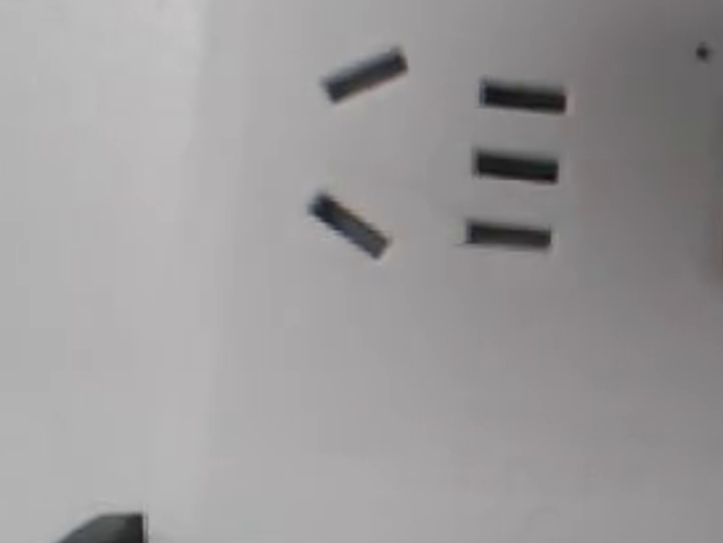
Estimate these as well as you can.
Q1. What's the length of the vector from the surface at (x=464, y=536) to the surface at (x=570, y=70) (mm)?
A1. 40mm.

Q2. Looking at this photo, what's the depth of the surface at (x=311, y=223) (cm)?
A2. 11.2cm.

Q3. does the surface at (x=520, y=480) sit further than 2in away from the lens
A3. Yes.

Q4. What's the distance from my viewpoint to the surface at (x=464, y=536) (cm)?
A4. 10.7cm.

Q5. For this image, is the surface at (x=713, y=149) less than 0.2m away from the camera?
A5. Yes.

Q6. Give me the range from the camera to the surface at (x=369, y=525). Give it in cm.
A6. 10.8cm.

